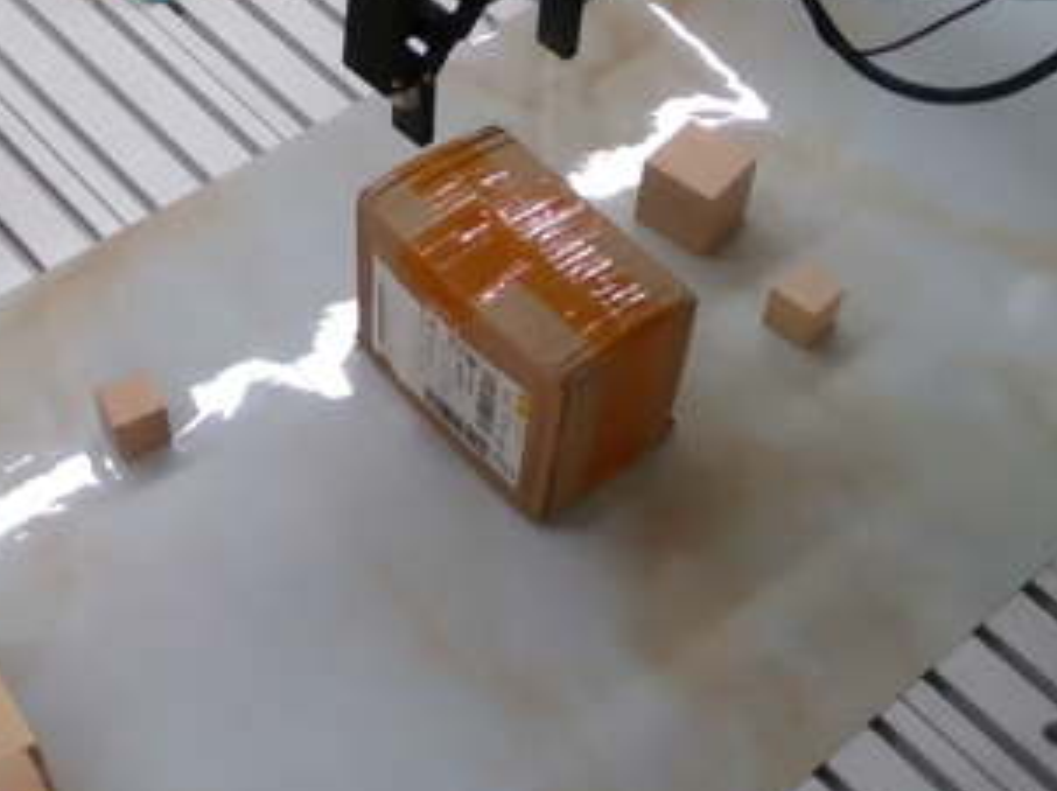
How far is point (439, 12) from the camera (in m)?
0.672
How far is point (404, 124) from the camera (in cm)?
70.7
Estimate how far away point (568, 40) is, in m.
0.750
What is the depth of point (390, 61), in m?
0.662
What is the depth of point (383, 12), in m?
0.646
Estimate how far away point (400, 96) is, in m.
0.697
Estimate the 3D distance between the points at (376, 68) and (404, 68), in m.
0.019
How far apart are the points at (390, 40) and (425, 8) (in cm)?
3.1
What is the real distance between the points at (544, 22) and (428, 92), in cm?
9.2
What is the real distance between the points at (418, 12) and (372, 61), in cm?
3.0
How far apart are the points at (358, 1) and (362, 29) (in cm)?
1.7
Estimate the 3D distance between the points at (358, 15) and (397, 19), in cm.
2.0
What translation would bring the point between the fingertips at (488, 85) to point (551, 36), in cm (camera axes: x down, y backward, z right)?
-2.6, -1.5, 3.0
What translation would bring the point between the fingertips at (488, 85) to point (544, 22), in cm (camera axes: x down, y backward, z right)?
-3.2, -1.4, 2.7
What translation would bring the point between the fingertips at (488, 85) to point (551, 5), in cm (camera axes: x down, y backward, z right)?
-3.8, -0.3, 2.9
